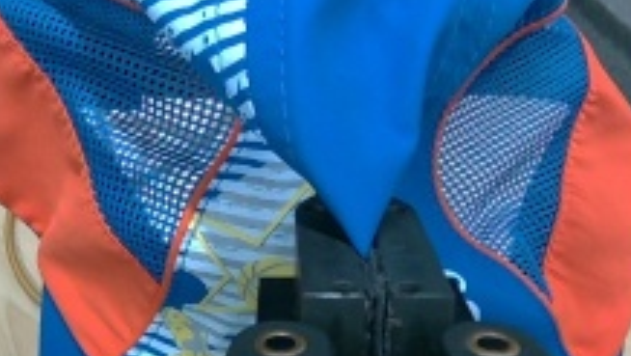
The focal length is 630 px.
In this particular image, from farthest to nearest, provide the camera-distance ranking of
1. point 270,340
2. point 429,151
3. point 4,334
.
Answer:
point 4,334 > point 429,151 > point 270,340

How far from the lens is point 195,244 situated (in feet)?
0.428

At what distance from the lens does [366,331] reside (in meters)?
0.083

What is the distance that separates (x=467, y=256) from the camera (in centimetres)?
13.6

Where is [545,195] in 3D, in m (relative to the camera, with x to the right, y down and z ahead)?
(0.052, 0.004, 0.144)

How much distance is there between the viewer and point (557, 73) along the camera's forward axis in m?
0.140

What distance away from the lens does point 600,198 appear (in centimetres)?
14.7

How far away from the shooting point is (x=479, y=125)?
138 mm

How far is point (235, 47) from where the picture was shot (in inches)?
4.05

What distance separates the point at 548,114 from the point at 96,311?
112mm

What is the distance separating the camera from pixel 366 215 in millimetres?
99

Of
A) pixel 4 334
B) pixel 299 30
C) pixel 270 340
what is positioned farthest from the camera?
pixel 4 334

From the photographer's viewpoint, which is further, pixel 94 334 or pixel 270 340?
pixel 94 334

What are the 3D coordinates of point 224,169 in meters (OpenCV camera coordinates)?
(-0.018, -0.002, 0.124)

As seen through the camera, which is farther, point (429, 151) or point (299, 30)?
point (429, 151)

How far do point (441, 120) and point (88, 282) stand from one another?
0.088 meters

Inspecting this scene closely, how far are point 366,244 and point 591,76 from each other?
0.262ft

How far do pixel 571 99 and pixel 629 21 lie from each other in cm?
152.7

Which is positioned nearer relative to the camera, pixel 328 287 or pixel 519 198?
pixel 328 287

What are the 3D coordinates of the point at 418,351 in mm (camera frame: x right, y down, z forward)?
(13, 23, 82)

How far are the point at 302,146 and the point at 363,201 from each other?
0.51 inches

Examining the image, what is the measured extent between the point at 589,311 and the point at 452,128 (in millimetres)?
54

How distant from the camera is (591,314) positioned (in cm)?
14.6
